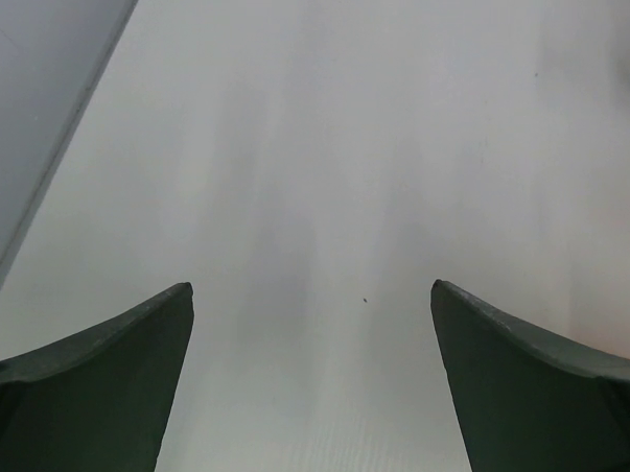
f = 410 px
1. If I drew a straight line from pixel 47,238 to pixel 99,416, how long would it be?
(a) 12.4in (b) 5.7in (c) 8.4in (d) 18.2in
c
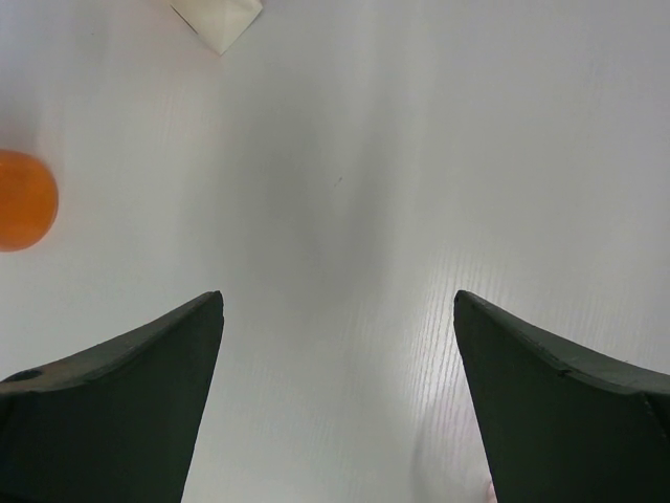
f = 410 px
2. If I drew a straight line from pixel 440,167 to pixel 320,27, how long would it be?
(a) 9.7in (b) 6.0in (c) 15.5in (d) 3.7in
b
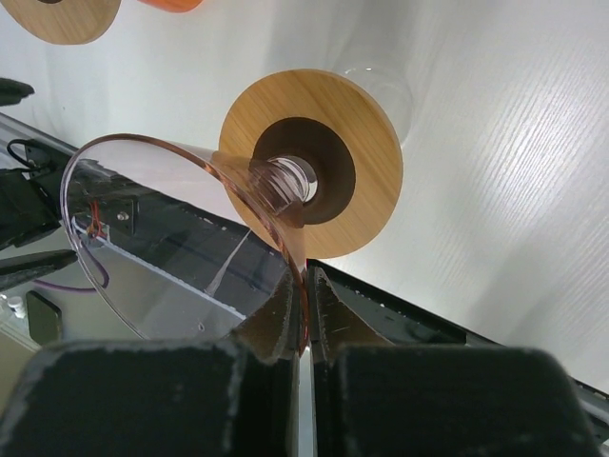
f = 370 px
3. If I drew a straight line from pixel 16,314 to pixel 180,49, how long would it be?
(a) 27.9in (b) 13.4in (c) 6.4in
a
